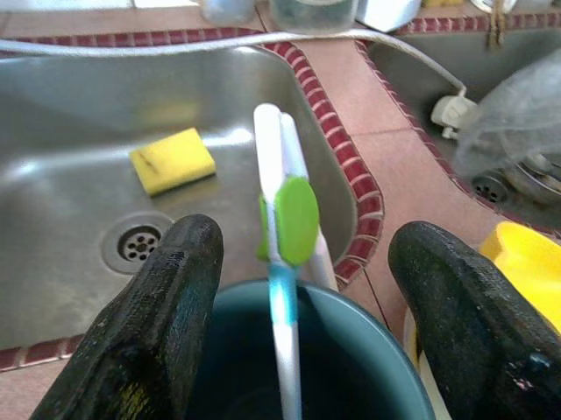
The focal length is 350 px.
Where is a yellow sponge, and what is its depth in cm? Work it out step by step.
Position in the image: (178, 159)
Opposite edges: (137, 175), (206, 149)
Size in pixels = sqrt((206 - 137)^2 + (175 - 149)^2) = 74 px
Real size: about 9.2 cm
Distance from the camera = focal length * real size / size in pixels = 350 * 9.2 / 74 = 43.5 cm
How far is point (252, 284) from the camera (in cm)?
12.1
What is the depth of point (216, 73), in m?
0.423
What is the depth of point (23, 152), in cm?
43.0
